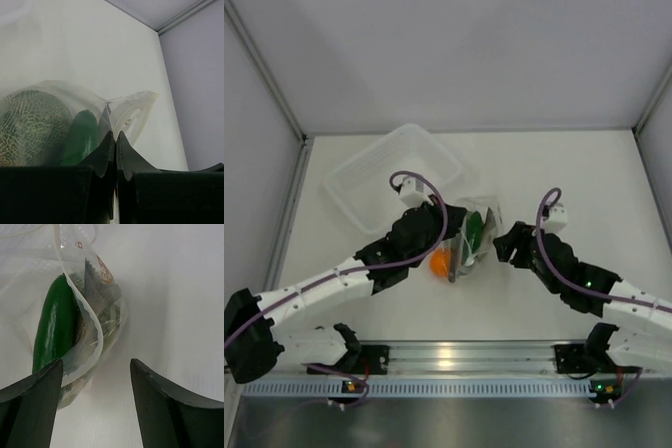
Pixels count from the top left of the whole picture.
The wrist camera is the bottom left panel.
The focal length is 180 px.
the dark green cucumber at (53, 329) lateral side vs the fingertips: left
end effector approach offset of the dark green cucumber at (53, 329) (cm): 5.1
